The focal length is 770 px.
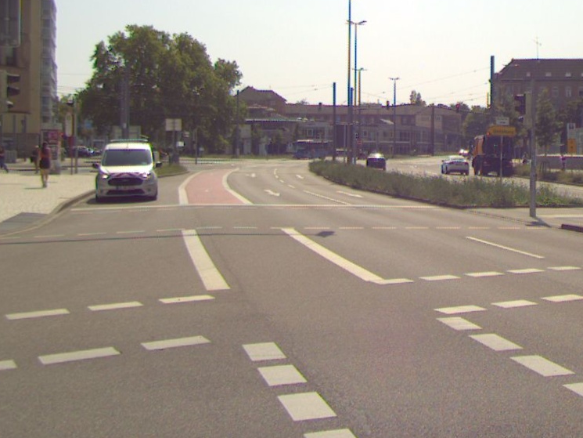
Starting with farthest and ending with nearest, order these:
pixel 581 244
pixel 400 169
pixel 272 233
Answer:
pixel 400 169 > pixel 272 233 > pixel 581 244

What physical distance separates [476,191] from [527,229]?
8646mm

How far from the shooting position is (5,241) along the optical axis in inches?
507

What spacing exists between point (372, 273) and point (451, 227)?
6.09 meters

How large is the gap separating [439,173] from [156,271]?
1692 cm

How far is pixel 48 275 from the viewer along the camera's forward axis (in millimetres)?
9570

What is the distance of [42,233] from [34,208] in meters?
6.36

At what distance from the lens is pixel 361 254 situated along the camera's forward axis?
35.3ft

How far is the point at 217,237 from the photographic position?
12.7 metres

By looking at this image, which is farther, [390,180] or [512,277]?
[390,180]

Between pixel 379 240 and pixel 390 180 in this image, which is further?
pixel 390 180

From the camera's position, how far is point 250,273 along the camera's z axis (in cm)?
910

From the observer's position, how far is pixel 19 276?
9304 millimetres

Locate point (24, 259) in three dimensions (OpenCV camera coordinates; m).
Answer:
(-3.34, 0.47, 10.67)

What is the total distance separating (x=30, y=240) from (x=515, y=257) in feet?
24.7

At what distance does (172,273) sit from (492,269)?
392cm

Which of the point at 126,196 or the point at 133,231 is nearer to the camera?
the point at 133,231

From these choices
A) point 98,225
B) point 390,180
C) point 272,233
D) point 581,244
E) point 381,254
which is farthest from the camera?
point 390,180

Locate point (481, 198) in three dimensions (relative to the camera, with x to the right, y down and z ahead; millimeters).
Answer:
(5770, -550, 22849)

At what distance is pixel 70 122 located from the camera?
173 ft

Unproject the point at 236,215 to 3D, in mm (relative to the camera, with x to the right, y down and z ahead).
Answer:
(-1087, -78, 16620)

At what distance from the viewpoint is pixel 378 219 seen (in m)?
16.6

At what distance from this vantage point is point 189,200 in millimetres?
21360
